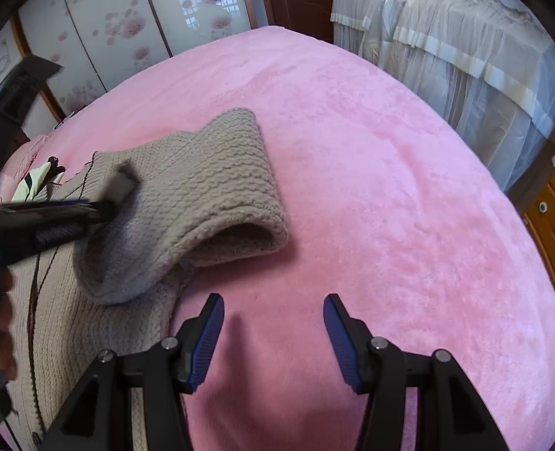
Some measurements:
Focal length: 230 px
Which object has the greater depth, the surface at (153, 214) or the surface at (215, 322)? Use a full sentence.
Of the surface at (153, 214) and the surface at (215, 322), the more remote from the camera is the surface at (153, 214).

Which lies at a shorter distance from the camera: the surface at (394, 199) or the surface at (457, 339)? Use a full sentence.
Of the surface at (394, 199) and the surface at (457, 339), the camera is closer to the surface at (457, 339).

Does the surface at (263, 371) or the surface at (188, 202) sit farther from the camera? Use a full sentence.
Of the surface at (263, 371) and the surface at (188, 202), the one with the larger depth is the surface at (188, 202).

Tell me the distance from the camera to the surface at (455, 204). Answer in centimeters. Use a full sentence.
The z-distance from the camera to the surface at (455, 204) is 14.8 cm.

